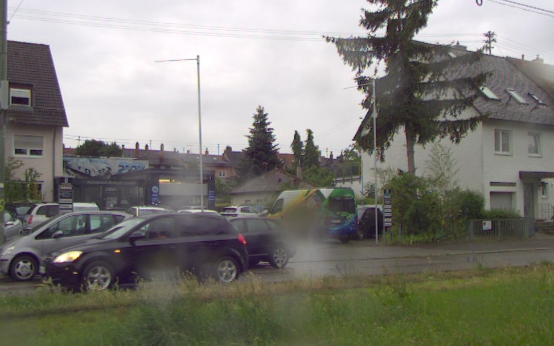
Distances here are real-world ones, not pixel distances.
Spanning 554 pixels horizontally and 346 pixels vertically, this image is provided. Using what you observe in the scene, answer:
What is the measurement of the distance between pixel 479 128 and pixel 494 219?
21.0 ft

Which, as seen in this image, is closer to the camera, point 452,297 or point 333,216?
point 452,297

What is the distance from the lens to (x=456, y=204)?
31610 mm

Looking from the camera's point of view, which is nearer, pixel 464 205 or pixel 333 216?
pixel 333 216

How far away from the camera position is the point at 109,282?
8.79m

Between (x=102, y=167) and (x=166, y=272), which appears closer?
(x=166, y=272)

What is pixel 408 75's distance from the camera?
89.5 feet

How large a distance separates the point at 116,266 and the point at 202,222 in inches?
120

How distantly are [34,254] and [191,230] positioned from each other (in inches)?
163

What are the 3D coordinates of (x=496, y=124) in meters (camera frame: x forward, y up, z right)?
(34.15, 2.64, 12.50)

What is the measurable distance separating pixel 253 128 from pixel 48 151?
3008cm

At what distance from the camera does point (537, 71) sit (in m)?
42.6

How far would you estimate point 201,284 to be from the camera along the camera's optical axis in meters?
9.27

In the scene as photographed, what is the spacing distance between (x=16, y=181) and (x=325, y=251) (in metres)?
21.6

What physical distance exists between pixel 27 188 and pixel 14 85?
22.8ft

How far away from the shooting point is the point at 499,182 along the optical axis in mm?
33932

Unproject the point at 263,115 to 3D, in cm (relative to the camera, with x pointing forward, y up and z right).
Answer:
(6357, 625, -163)

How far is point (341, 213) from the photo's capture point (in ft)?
84.5

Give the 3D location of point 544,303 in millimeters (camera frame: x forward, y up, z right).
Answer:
(7117, -1513, 3175)

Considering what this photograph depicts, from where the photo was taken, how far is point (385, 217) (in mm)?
25638

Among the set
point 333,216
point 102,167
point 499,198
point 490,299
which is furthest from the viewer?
point 102,167

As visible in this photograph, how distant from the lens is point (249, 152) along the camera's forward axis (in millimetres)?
63279

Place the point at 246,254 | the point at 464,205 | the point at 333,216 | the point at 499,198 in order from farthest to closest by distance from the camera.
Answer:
the point at 499,198, the point at 464,205, the point at 333,216, the point at 246,254
